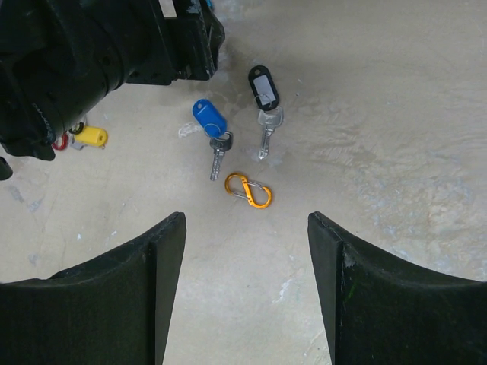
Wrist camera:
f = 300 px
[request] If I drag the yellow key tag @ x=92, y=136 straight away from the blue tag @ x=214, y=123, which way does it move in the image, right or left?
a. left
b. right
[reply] a. left
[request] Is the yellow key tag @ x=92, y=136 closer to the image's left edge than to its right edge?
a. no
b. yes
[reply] b. yes
